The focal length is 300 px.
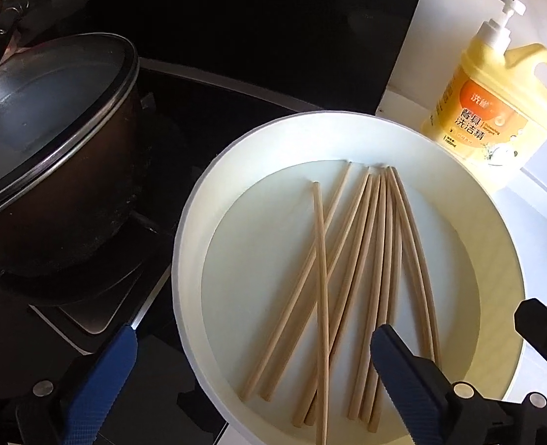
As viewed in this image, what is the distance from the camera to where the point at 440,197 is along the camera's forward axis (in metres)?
0.279

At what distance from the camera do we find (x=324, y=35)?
0.928 ft

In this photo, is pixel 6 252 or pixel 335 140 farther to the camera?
pixel 335 140

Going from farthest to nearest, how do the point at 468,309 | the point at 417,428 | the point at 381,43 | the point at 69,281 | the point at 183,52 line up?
1. the point at 183,52
2. the point at 381,43
3. the point at 468,309
4. the point at 69,281
5. the point at 417,428

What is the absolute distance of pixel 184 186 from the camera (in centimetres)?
24.1

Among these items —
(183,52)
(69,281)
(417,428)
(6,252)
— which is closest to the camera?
(417,428)

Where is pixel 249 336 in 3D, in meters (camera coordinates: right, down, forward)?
(-0.017, 0.082, 0.206)

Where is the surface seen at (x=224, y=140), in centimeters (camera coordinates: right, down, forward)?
(-5.4, -9.4, 33.3)

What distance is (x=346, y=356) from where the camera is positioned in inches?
8.08

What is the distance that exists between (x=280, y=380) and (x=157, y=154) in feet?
0.695

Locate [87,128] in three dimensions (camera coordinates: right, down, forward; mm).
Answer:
(-89, -47, 122)

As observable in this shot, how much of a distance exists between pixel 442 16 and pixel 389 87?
0.446 ft

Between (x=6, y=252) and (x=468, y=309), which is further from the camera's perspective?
(x=468, y=309)

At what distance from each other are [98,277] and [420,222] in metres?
0.289

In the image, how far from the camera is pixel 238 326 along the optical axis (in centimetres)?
20.8

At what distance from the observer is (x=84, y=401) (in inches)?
2.34

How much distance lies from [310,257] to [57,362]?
0.243m

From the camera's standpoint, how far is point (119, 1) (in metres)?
0.327

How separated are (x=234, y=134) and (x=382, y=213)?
187 millimetres

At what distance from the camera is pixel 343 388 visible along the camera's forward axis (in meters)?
0.192

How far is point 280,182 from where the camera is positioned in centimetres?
27.6

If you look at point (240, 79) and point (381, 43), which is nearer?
point (381, 43)

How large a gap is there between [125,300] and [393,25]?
361 mm
